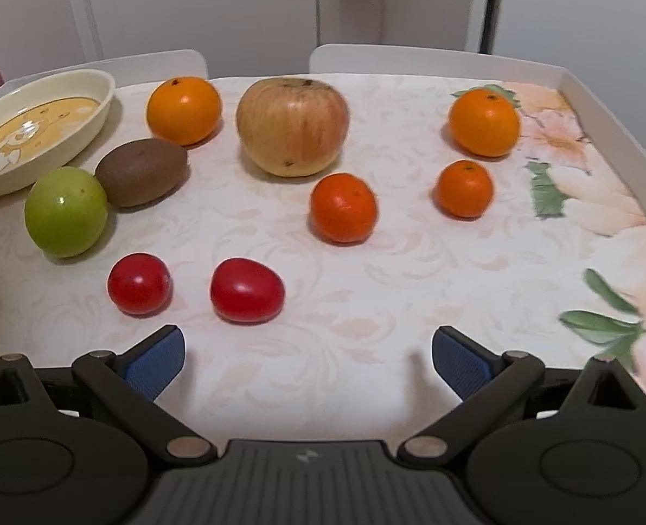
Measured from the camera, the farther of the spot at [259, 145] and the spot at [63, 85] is the spot at [63, 85].
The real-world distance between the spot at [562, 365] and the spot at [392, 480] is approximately 0.167 m.
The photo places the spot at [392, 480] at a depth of 0.052 m.
